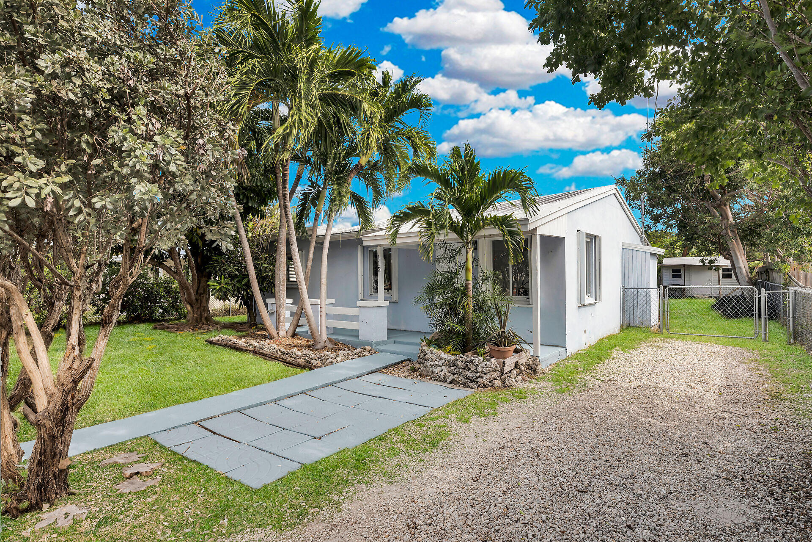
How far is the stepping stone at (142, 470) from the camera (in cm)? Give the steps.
Edges: (123, 472), (160, 467)
Real span ≈ 34.0 cm
Span in pixels = √((160 - 123)² + (472 - 467)²) = 37 px
Focal length ≈ 440 px
Distance = focal length · real span / span in pixels = 440 · 34.0 / 37 = 404.3 cm
